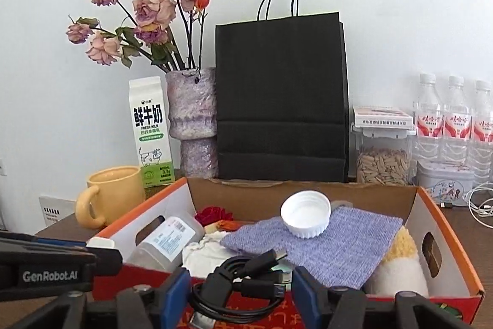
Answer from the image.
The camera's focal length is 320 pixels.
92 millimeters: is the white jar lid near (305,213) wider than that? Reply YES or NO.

NO

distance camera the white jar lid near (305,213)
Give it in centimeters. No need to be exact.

25 centimeters

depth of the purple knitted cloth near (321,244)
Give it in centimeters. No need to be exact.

24 centimeters

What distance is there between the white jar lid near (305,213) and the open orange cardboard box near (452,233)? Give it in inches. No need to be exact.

5 inches

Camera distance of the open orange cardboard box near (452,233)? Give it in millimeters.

232 millimeters

